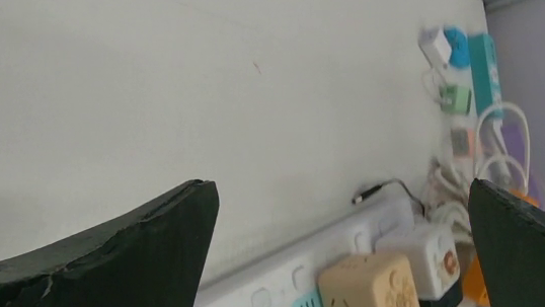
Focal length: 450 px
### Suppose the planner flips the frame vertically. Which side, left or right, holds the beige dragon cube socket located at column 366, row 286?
right

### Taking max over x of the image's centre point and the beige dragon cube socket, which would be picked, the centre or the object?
the object

